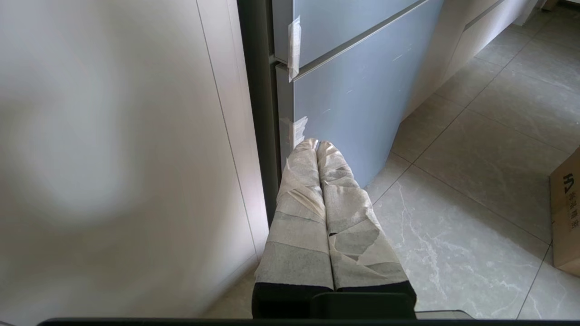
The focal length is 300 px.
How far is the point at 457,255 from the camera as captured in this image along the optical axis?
3.734ft

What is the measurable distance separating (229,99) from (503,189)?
4.462ft

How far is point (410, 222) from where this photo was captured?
1.233 metres

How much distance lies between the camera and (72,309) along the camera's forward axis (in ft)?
1.803

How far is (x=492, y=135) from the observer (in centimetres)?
157.0

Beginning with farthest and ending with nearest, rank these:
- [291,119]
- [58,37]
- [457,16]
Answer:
1. [457,16]
2. [291,119]
3. [58,37]

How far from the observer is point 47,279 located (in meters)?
0.473

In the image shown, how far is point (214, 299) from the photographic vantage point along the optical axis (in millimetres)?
1005

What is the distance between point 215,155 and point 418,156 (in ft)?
3.844

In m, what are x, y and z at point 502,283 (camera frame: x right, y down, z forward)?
(0.774, 0.436, 1.068)

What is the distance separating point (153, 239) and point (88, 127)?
30.0 centimetres

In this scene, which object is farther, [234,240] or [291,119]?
[234,240]

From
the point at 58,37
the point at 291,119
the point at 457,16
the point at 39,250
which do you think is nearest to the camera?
the point at 58,37

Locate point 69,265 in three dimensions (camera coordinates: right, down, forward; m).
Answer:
(-0.366, 0.167, 0.487)

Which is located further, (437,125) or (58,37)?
(437,125)

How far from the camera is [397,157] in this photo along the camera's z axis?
57.68 inches

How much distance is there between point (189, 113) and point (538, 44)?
2.744m

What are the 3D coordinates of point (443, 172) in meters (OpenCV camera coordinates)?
(0.733, 0.037, 1.405)

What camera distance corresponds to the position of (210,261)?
2.742 feet

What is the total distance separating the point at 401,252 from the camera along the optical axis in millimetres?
1146

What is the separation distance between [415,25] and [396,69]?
0.383 ft

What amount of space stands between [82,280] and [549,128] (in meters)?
2.123

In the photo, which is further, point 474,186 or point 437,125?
point 437,125
